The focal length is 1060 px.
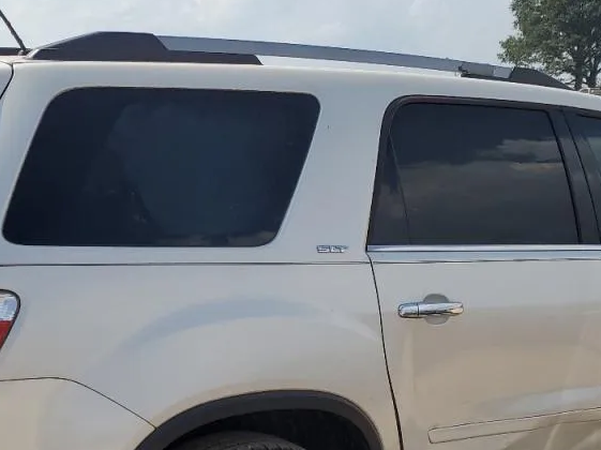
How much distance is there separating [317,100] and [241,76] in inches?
9.8

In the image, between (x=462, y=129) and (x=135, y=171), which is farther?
(x=462, y=129)

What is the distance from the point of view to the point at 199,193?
2.91 metres

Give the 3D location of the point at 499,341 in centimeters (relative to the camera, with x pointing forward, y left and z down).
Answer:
(331, -63, 37)

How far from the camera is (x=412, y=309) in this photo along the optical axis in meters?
3.13

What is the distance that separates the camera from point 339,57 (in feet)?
11.9

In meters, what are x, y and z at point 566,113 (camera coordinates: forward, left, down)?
(3.82, -0.95, -0.40)

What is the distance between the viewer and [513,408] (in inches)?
133

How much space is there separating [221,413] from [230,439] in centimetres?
11

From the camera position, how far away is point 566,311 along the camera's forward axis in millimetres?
3482

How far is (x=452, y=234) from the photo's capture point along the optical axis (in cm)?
336

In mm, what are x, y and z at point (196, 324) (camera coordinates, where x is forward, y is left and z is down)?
(2738, 269, 257)

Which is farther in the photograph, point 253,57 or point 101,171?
point 253,57

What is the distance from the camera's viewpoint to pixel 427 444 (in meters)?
3.21

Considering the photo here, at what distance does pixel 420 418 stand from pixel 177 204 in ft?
3.27

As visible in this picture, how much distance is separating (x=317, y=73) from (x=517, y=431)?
1.32 meters

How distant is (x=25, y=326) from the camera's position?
2514 millimetres

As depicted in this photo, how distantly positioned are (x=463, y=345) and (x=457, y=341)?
0.03 meters

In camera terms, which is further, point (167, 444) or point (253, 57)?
point (253, 57)

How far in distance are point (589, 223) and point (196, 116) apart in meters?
1.52

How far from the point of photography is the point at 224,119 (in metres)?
3.03
